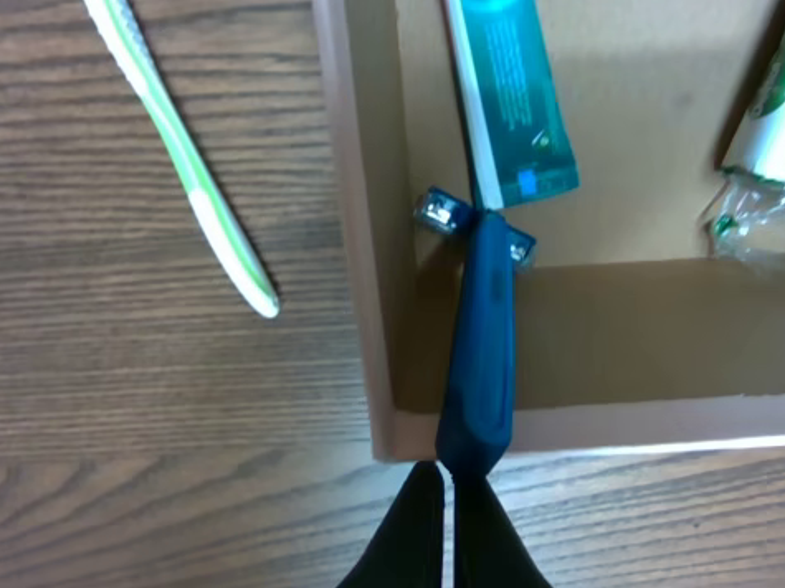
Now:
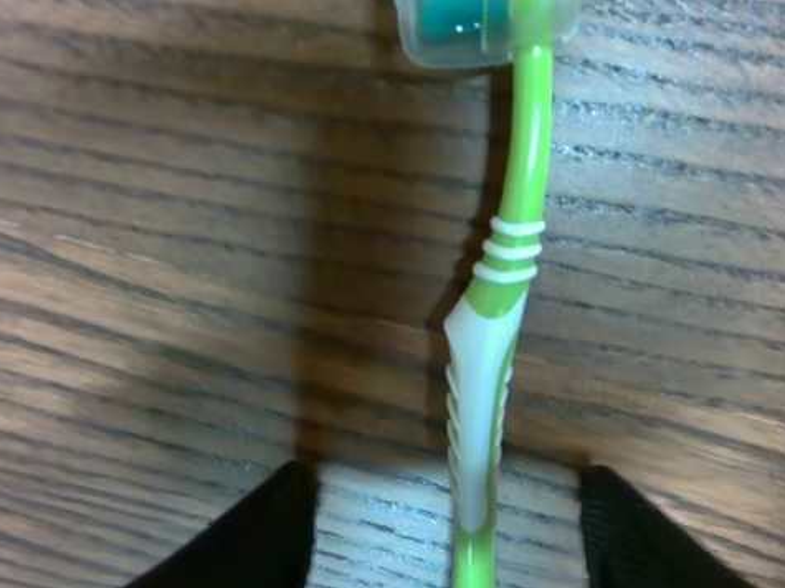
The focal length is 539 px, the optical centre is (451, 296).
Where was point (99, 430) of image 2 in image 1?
out of view
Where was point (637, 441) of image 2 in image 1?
[232, 26]
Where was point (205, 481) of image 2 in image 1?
[33, 139]
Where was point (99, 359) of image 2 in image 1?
out of view
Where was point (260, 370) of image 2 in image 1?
[23, 60]
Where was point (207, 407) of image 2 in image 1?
[10, 93]
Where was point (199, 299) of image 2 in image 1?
out of view
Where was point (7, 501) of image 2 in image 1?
out of view
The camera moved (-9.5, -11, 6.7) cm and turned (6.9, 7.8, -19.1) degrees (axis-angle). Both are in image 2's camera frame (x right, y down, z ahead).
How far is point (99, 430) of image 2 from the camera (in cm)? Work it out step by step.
Same point in image 1: out of view, so can't triangulate
Depth ~ 9.2 cm
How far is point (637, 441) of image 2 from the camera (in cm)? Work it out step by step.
Same point in image 1: (232, 26)
Lens distortion: small
Corrected for the turn = (232, 26) rotated by (-6.9, -7.8, 19.1) degrees = (251, 23)
Disparity in y = 23 - 441 = -418 px
Pixels from centre = 23 - 296 = -273 px
Depth = (focal length * move down - pixels from centre * move ahead) / disparity = (539 * (-11) - (-273) * 6.7) / (-418) = (-5929 - (-1829.1)) / (-418) = -4099.9 / (-418) = 9.8 cm
